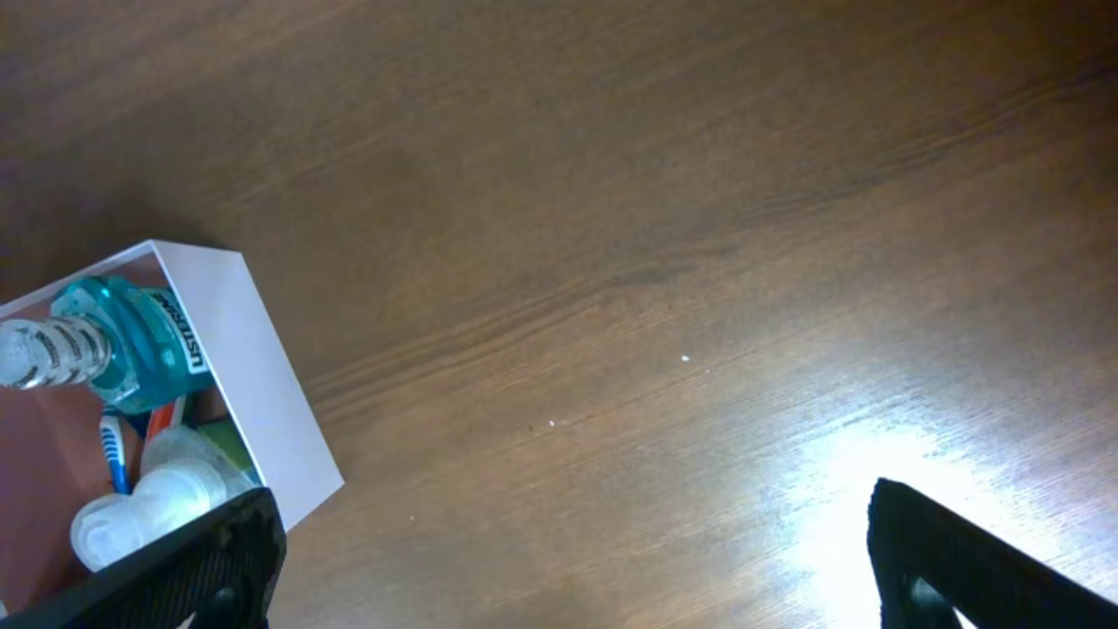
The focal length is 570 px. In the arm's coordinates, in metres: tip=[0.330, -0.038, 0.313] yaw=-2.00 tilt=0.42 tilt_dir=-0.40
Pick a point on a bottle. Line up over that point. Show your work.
Bottle: at (114, 343)
Where the gripper would land: (560, 357)
Gap right in the picture ≈ -0.226 m
Gap up in the picture ≈ 0.016 m
Picture right, in the arm's axes = (cos(yaw), sin(yaw)) = (cos(-2.00), sin(-2.00)) = (-0.416, -0.909)
Picture up, in the arm's axes = (-sin(yaw), cos(yaw)) = (0.909, -0.416)
Move = gap right × picture right + gap up × picture up = -0.226 × (-0.416, -0.909) + 0.016 × (0.909, -0.416) = (0.109, 0.199) m
Target = tip + move = (0.330, -0.038) + (0.109, 0.199) = (0.439, 0.161) m
Length of the move = √(0.109² + 0.199²) = 0.227 m
Lined up before the move (within 0.02 m)? 0.227 ≥ 0.02, so no
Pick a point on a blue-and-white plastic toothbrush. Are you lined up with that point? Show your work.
Blue-and-white plastic toothbrush: at (117, 439)
Where the gripper would land: (560, 357)
Gap right in the picture ≈ -0.267 m
Gap up in the picture ≈ -0.046 m
Picture right, in the arm's axes = (cos(yaw), sin(yaw)) = (cos(-2.00), sin(-2.00)) = (-0.416, -0.909)
Picture up, in the arm's axes = (-sin(yaw), cos(yaw)) = (0.909, -0.416)
Move = gap right × picture right + gap up × picture up = -0.267 × (-0.416, -0.909) + (-0.046) × (0.909, -0.416) = (0.069, 0.262) m
Target = tip + move = (0.330, -0.038) + (0.069, 0.262) = (0.399, 0.224) m
Length of the move = √(0.069² + 0.262²) = 0.271 m
Lined up (within 0.02 m)? 0.271 ≥ 0.02, so no
